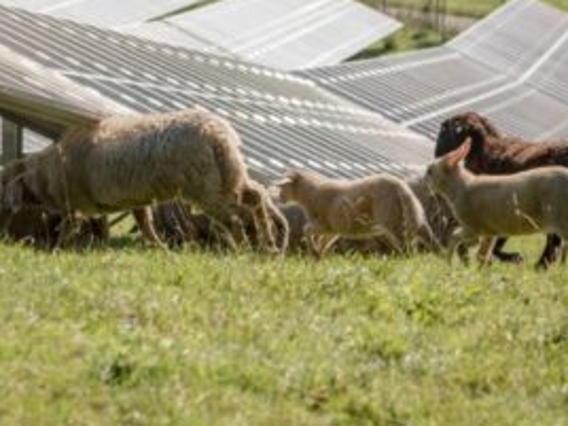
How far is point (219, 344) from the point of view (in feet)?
43.6

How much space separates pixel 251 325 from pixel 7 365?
2338 millimetres

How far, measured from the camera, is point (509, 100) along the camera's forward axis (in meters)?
49.9

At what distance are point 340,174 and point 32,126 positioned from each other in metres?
5.47

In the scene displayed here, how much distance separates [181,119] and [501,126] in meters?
26.4

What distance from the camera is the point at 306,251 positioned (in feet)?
70.7

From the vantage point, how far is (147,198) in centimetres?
1980

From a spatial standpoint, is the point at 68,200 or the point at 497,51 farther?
the point at 497,51

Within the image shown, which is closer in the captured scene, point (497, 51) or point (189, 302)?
point (189, 302)

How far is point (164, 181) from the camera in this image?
1949cm

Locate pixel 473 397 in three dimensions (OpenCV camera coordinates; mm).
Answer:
(1204, 1174, 12795)

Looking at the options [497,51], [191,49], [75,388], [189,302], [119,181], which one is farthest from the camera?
[497,51]

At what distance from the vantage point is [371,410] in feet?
39.8

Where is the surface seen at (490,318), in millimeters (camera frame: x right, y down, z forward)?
(1530, 784, 14883)

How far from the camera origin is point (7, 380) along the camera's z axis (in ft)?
38.9

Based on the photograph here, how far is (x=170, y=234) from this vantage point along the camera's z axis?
928 inches

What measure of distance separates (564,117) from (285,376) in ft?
129

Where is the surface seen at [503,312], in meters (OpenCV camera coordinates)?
(1.65, 0.75, 15.15)

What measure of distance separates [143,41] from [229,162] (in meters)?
15.7

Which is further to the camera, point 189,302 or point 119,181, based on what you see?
point 119,181

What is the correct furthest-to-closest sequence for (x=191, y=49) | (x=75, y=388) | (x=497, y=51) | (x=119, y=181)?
(x=497, y=51) > (x=191, y=49) > (x=119, y=181) > (x=75, y=388)

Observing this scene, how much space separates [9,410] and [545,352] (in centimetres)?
424

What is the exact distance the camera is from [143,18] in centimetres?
5382
